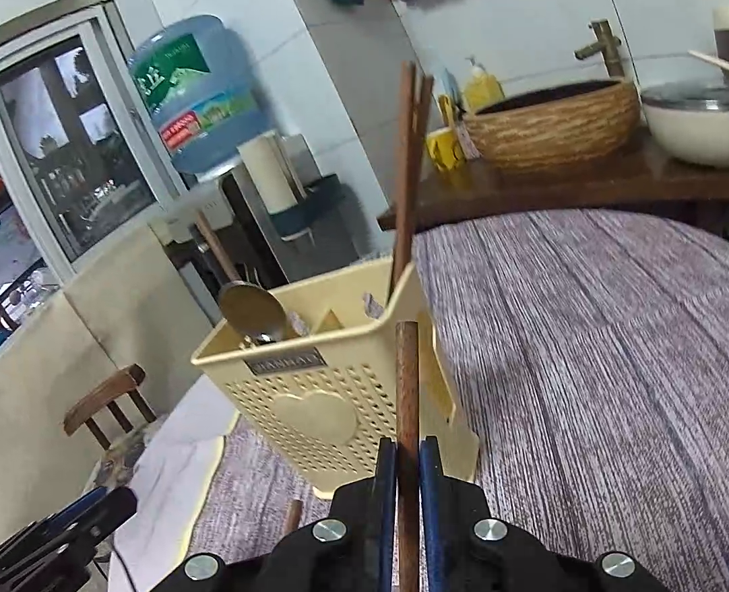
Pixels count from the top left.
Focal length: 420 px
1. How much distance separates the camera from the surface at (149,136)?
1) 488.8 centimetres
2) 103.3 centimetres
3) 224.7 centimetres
2) 103.3 centimetres
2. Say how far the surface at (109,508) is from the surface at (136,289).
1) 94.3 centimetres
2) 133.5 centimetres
1) 94.3 centimetres
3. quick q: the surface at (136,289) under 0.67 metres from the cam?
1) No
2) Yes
1) No
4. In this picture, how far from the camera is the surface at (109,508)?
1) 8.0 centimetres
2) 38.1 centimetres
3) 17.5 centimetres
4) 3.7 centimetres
3) 17.5 centimetres
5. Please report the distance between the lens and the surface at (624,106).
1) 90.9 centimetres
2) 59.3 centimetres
2) 59.3 centimetres
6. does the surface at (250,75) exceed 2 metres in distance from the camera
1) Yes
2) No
2) No
